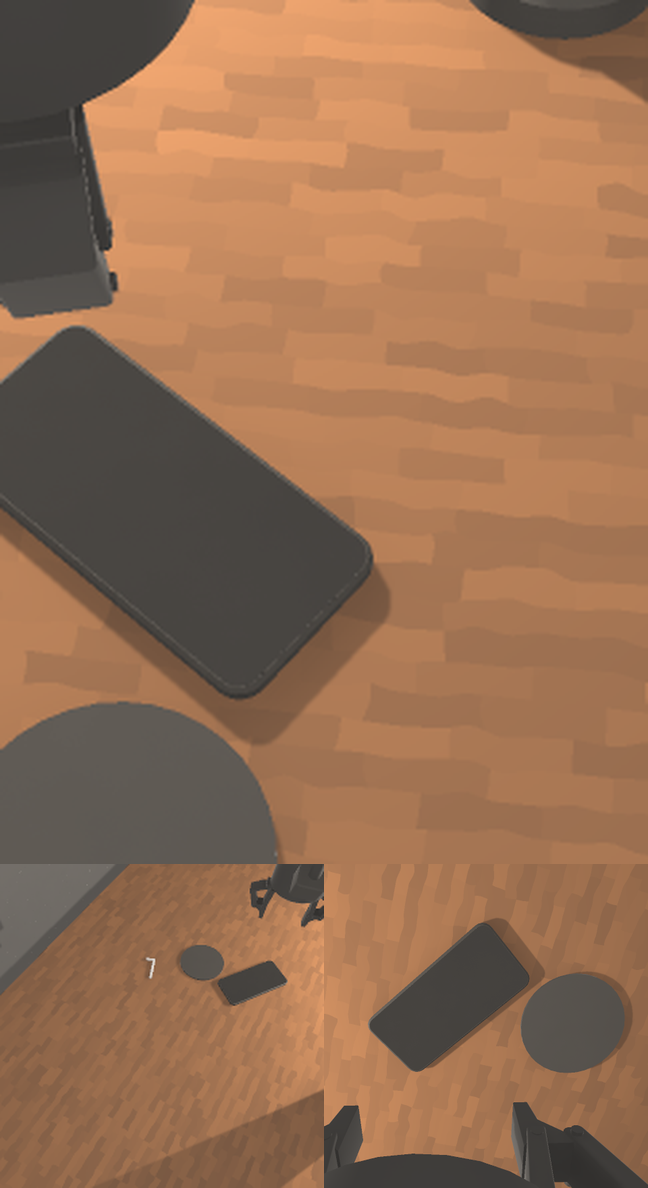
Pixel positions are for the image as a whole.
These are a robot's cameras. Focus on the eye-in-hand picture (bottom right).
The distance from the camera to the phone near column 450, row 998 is 307 mm.
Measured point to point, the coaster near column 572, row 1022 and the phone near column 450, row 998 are 122 mm apart.
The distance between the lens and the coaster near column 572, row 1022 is 328 mm.
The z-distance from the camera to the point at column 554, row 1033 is 330 mm.
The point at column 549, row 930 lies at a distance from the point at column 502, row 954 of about 48 mm.
